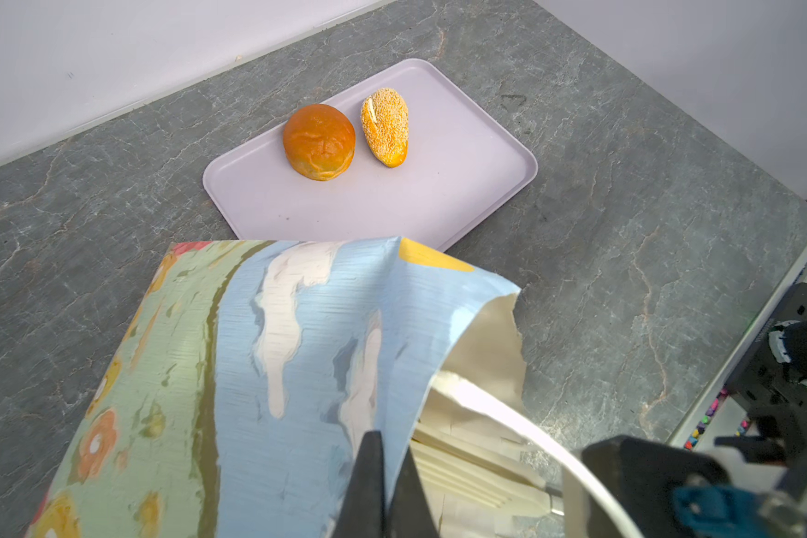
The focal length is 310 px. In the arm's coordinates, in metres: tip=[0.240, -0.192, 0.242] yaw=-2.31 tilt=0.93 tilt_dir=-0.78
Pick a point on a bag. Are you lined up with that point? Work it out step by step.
Bag: pixel (265, 383)
Spot straight below the gripper: (361, 443)
Error right in the picture ≈ -0.052 m
Error up in the picture ≈ 0.027 m
Picture right, in the arm's axes = (cos(yaw), sin(yaw)) = (cos(-2.31), sin(-2.31)) = (-0.674, -0.739)
Picture up, in the arm's axes = (-sin(yaw), cos(yaw)) = (0.739, -0.674)
Move = error right × picture right + error up × picture up = -0.052 × (-0.674, -0.739) + 0.027 × (0.739, -0.674) = (0.055, 0.020) m
New position = tip + move = (0.240, -0.192) + (0.055, 0.020) = (0.295, -0.172) m
Length of the move = √(0.055² + 0.020²) = 0.059 m
Lined up (within 0.02 m)? 0.059 ≥ 0.02, so no
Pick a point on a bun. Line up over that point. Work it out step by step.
Bun: pixel (318, 141)
Spot straight below the gripper: (361, 443)
Error right in the picture ≈ -0.058 m
Error up in the picture ≈ 0.304 m
Picture right, in the arm's axes = (cos(yaw), sin(yaw)) = (cos(-2.31), sin(-2.31)) = (-0.674, -0.739)
Picture up, in the arm's axes = (-sin(yaw), cos(yaw)) = (0.739, -0.674)
Move = error right × picture right + error up × picture up = -0.058 × (-0.674, -0.739) + 0.304 × (0.739, -0.674) = (0.264, -0.162) m
New position = tip + move = (0.240, -0.192) + (0.264, -0.162) = (0.504, -0.354) m
Length of the move = √(0.264² + (-0.162)²) = 0.310 m
Lined up to begin with (within 0.02 m)? 0.310 ≥ 0.02, so no
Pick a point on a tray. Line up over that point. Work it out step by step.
Tray: pixel (457, 201)
Spot straight below the gripper: (361, 443)
Error right in the picture ≈ 0.120 m
Error up in the picture ≈ 0.263 m
Picture right, in the arm's axes = (cos(yaw), sin(yaw)) = (cos(-2.31), sin(-2.31)) = (-0.674, -0.739)
Picture up, in the arm's axes = (-sin(yaw), cos(yaw)) = (0.739, -0.674)
Move = error right × picture right + error up × picture up = 0.120 × (-0.674, -0.739) + 0.263 × (0.739, -0.674) = (0.113, -0.266) m
New position = tip + move = (0.240, -0.192) + (0.113, -0.266) = (0.353, -0.458) m
Length of the move = √(0.113² + (-0.266)²) = 0.289 m
Lined up to begin with (within 0.02 m)? 0.289 ≥ 0.02, so no
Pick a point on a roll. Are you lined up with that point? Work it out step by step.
Roll: pixel (385, 126)
Spot straight below the gripper: (361, 443)
Error right in the picture ≈ 0.023 m
Error up in the picture ≈ 0.331 m
Picture right, in the arm's axes = (cos(yaw), sin(yaw)) = (cos(-2.31), sin(-2.31)) = (-0.674, -0.739)
Picture up, in the arm's axes = (-sin(yaw), cos(yaw)) = (0.739, -0.674)
Move = error right × picture right + error up × picture up = 0.023 × (-0.674, -0.739) + 0.331 × (0.739, -0.674) = (0.229, -0.240) m
New position = tip + move = (0.240, -0.192) + (0.229, -0.240) = (0.469, -0.432) m
Length of the move = √(0.229² + (-0.240)²) = 0.332 m
Lined up (within 0.02 m)? 0.332 ≥ 0.02, so no
